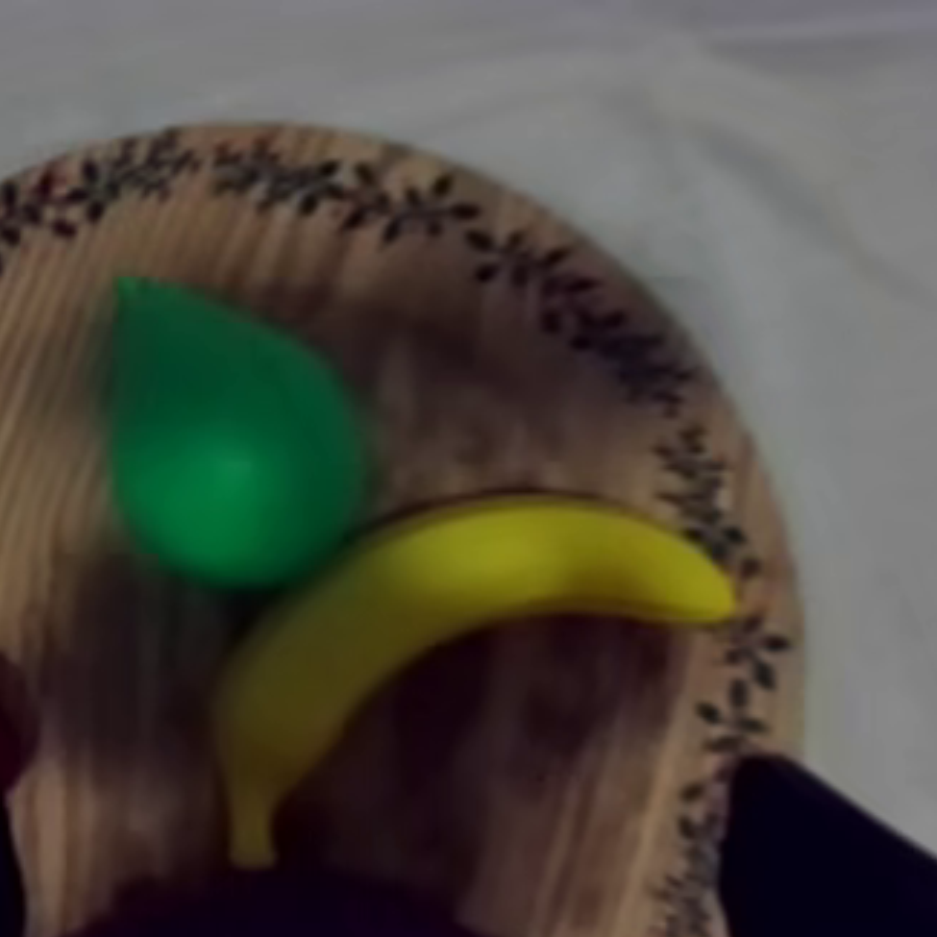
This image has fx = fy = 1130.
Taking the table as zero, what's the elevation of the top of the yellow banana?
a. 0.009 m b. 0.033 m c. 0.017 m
b
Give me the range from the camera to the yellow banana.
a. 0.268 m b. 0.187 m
a
